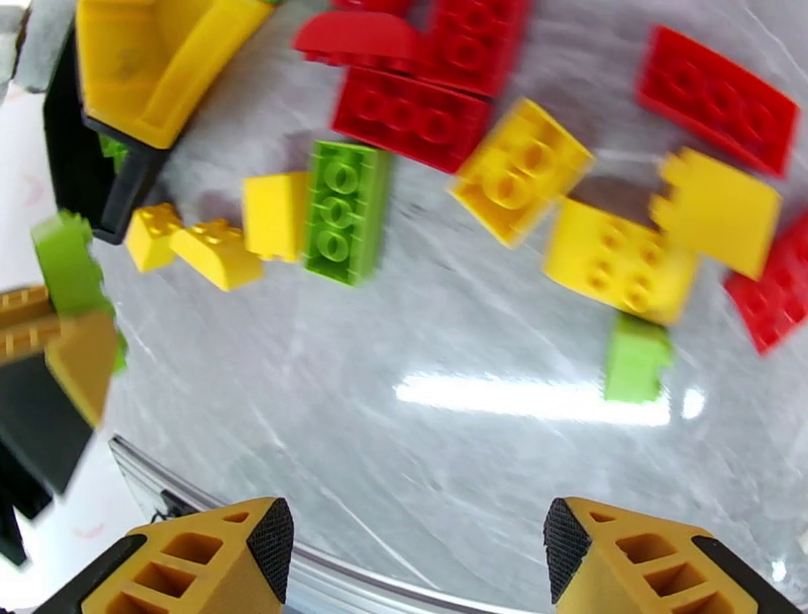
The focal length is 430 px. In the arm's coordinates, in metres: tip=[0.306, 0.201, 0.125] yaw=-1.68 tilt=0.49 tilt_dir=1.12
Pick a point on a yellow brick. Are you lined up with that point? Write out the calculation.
Yellow brick: pixel (528, 163)
Going straight down, the gripper lands at: (536, 347)
Gap right in the picture ≈ -0.003 m
Gap up in the picture ≈ 0.080 m
Picture right, in the arm's axes = (cos(yaw), sin(yaw)) = (cos(-1.68), sin(-1.68)) = (-0.109, -0.994)
Picture up, in the arm's axes = (-sin(yaw), cos(yaw)) = (0.994, -0.109)
Move = gap right × picture right + gap up × picture up = -0.003 × (-0.109, -0.994) + 0.080 × (0.994, -0.109) = (0.080, -0.006) m
Goal = tip + move = (0.306, 0.201) + (0.080, -0.006) = (0.386, 0.195) m
Length of the move = √(0.080² + (-0.006)²) = 0.080 m
Lined up (within 0.02 m)? 0.080 ≥ 0.02, so no
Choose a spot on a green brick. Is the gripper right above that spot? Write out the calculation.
Green brick: pixel (71, 272)
Going straight down, the gripper lands at: (536, 347)
Gap right in the picture ≈ -0.121 m
Gap up in the picture ≈ 0.055 m
Picture right, in the arm's axes = (cos(yaw), sin(yaw)) = (cos(-1.68), sin(-1.68)) = (-0.109, -0.994)
Picture up, in the arm's axes = (-sin(yaw), cos(yaw)) = (0.994, -0.109)
Move = gap right × picture right + gap up × picture up = -0.121 × (-0.109, -0.994) + 0.055 × (0.994, -0.109) = (0.068, 0.114) m
Goal = tip + move = (0.306, 0.201) + (0.068, 0.114) = (0.374, 0.315) m
Length of the move = √(0.068² + 0.114²) = 0.133 m
Lined up (within 0.02 m)? 0.133 ≥ 0.02, so no
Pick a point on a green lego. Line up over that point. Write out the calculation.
Green lego: pixel (351, 174)
Going straight down, the gripper lands at: (536, 347)
Gap right in the picture ≈ -0.080 m
Gap up in the picture ≈ 0.076 m
Picture right, in the arm's axes = (cos(yaw), sin(yaw)) = (cos(-1.68), sin(-1.68)) = (-0.109, -0.994)
Picture up, in the arm's axes = (-sin(yaw), cos(yaw)) = (0.994, -0.109)
Move = gap right × picture right + gap up × picture up = -0.080 × (-0.109, -0.994) + 0.076 × (0.994, -0.109) = (0.084, 0.071) m
Goal = tip + move = (0.306, 0.201) + (0.084, 0.071) = (0.390, 0.272) m
Length of the move = √(0.084² + 0.071²) = 0.110 m
Lined up already (within 0.02 m)? 0.110 ≥ 0.02, so no
